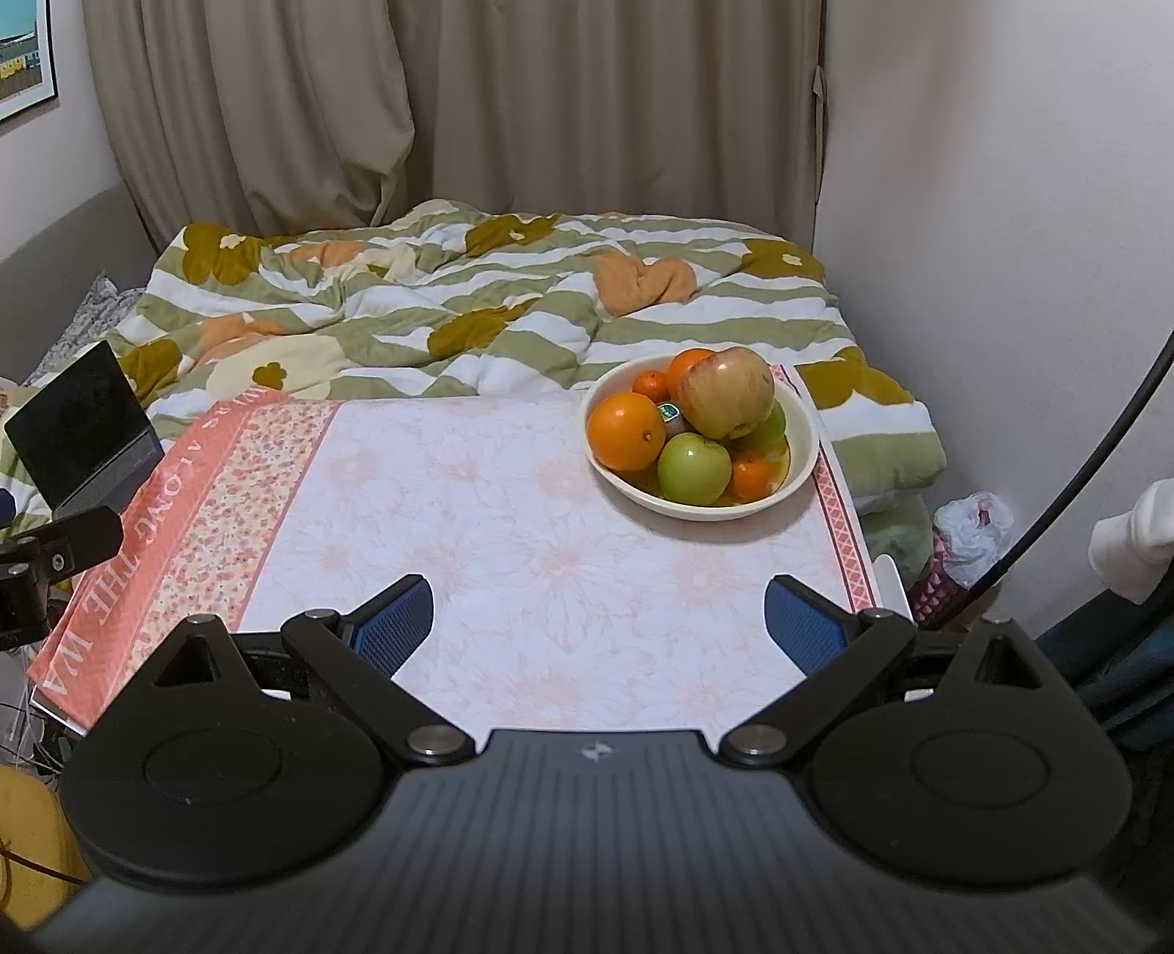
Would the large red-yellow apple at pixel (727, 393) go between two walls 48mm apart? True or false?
False
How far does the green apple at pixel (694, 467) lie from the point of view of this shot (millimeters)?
The depth is 388mm.
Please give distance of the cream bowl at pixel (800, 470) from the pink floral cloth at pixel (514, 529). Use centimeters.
My estimate is 22.7cm.
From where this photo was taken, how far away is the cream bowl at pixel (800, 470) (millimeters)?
About 411mm from the camera.
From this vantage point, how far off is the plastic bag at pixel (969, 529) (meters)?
About 0.706m from the camera.
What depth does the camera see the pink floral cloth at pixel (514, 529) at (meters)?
Somewhere near 0.411m.
